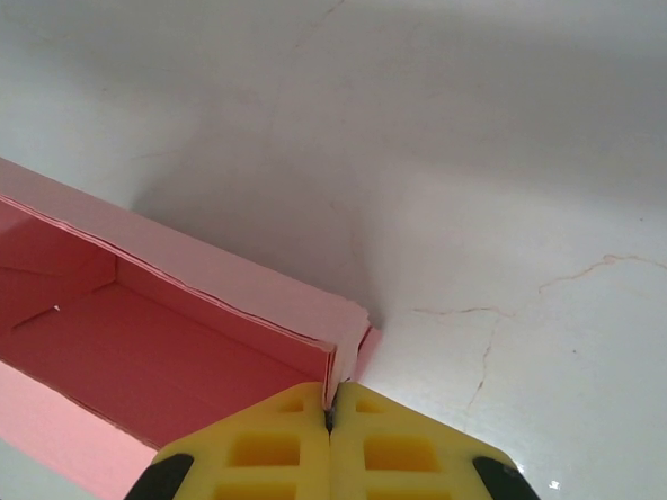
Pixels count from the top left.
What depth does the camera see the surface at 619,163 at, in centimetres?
17.9 centimetres
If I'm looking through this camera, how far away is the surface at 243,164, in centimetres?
22.5 centimetres
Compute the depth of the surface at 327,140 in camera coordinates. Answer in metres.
0.212 metres
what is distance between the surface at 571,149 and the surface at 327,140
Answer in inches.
4.2 inches
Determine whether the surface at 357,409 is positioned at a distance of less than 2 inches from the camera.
No
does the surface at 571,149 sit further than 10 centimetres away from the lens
Yes
